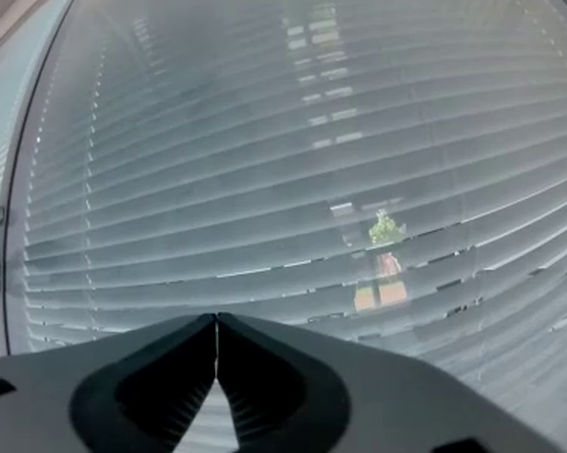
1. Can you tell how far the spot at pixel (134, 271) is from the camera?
18.8 centimetres.
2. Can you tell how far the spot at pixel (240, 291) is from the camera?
18.3 centimetres.
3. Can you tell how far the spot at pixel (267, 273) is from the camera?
18.5 centimetres.
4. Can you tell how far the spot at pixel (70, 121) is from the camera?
21.7 centimetres.
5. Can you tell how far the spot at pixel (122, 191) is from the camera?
19.9 centimetres.
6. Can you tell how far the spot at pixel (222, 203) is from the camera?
19.3 centimetres.
